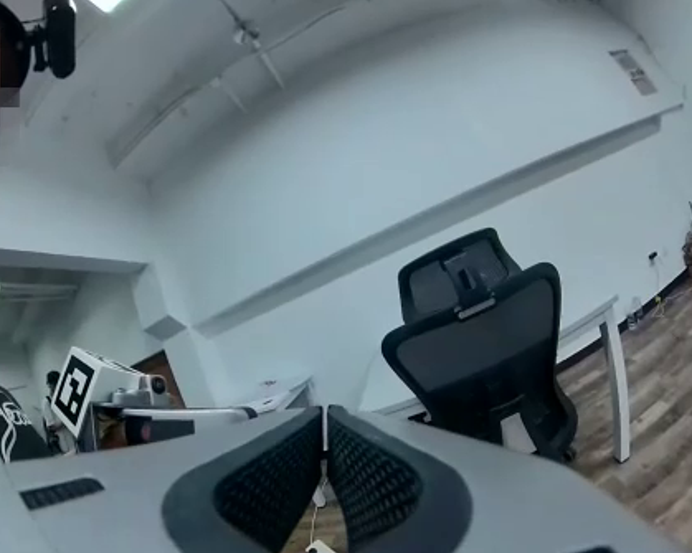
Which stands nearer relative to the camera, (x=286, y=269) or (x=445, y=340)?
(x=445, y=340)

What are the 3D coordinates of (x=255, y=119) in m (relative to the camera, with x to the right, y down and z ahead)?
(-0.740, -1.321, 1.807)

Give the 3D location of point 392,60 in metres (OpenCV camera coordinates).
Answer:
(0.395, -1.725, 1.627)

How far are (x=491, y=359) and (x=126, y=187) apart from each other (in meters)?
2.829

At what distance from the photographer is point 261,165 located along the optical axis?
5.827ft

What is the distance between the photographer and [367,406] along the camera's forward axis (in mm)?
799

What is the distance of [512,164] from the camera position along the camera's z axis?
57.22 inches

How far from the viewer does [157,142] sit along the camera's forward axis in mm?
1720

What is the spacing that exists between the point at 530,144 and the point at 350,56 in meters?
1.551

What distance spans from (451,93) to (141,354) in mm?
3629

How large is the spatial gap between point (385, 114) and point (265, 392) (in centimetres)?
222.3

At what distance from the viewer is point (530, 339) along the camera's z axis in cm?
57.5

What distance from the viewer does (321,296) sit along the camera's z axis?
1777 millimetres

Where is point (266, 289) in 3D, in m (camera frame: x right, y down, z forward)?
(-0.578, 0.096, 1.757)

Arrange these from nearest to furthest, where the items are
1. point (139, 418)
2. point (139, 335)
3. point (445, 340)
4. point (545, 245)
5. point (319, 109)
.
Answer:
point (139, 418)
point (445, 340)
point (545, 245)
point (319, 109)
point (139, 335)

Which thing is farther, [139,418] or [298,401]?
[298,401]

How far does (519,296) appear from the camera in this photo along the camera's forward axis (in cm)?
55.1

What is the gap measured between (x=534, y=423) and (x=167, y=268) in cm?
251.2

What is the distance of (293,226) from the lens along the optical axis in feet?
5.638

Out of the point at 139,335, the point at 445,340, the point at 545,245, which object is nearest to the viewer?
the point at 445,340

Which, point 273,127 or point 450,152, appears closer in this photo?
point 450,152

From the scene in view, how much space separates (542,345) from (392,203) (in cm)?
124.1

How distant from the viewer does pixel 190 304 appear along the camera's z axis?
1.854 meters
